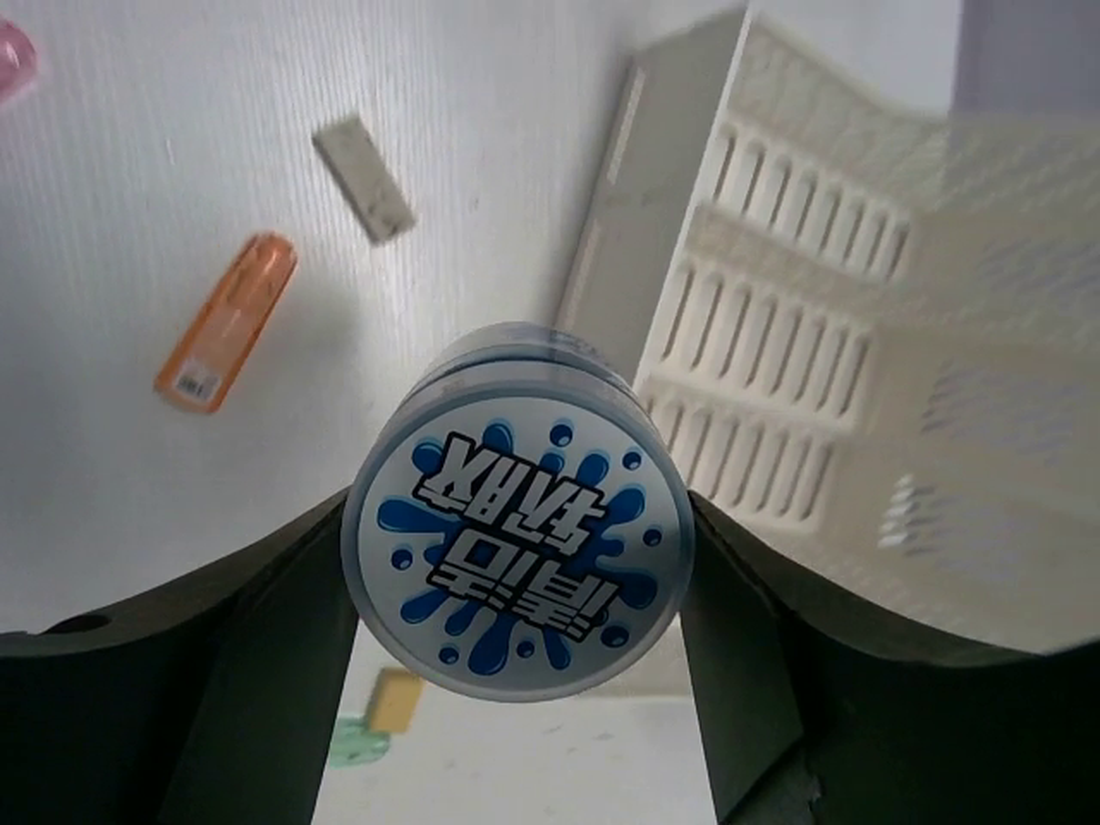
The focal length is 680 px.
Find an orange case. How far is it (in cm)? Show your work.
Location: (196, 377)
Edges: (179, 407), (276, 236)
Span in pixels = √((276 − 179)² + (407 − 236)²) = 197 px
Actual span ≈ 8.5 cm
Distance = focal length × actual span ÷ span in pixels = 680 × 8.5 ÷ 197 = 29.3 cm
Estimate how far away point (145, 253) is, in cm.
28.0
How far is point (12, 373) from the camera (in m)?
0.270
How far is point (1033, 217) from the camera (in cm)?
37.5
